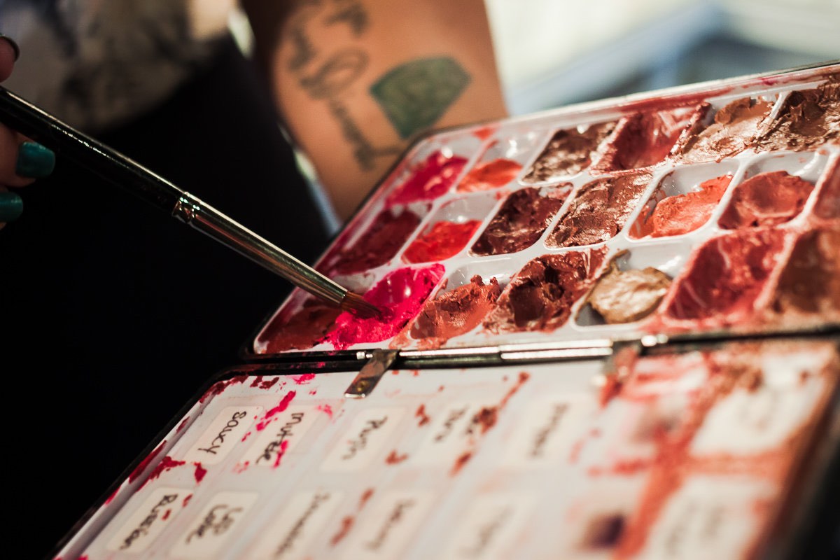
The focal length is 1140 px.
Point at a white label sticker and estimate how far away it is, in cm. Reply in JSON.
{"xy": [549, 430], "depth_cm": 22.1}
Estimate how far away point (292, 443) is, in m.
0.249
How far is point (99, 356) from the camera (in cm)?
33.0
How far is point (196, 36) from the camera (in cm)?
37.7
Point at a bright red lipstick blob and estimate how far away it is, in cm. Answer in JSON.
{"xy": [390, 304], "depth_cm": 29.0}
